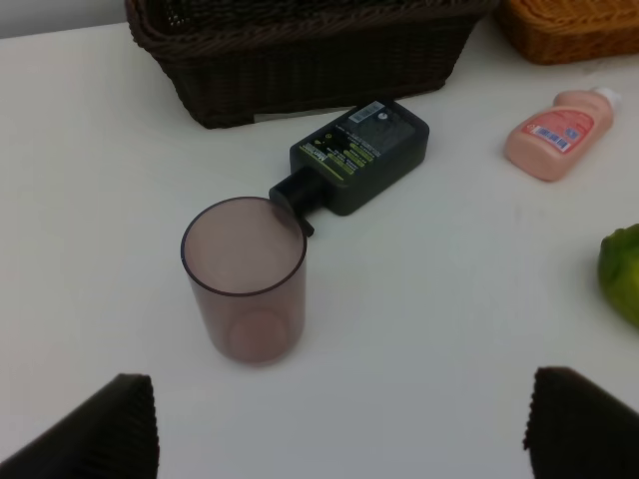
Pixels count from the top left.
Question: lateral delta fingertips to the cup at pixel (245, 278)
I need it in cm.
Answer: 5 left

